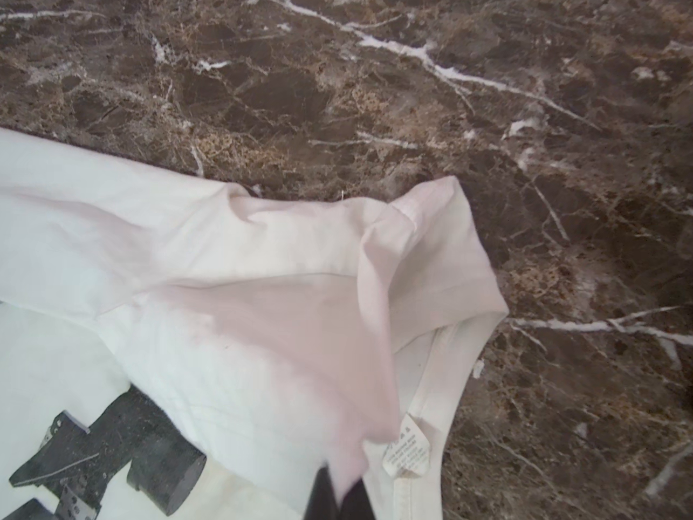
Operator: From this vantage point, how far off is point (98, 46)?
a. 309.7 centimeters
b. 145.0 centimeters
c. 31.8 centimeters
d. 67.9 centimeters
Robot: c
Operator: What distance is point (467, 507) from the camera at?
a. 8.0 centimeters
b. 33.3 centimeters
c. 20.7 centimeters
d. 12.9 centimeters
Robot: c
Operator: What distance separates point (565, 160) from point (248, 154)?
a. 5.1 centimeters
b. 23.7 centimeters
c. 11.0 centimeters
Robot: b
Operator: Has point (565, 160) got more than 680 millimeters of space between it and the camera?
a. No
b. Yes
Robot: a
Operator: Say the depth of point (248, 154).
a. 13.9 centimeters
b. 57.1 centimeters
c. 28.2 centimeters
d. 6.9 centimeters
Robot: c
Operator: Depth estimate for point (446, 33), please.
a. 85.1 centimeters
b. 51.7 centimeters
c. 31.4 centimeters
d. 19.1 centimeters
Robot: c
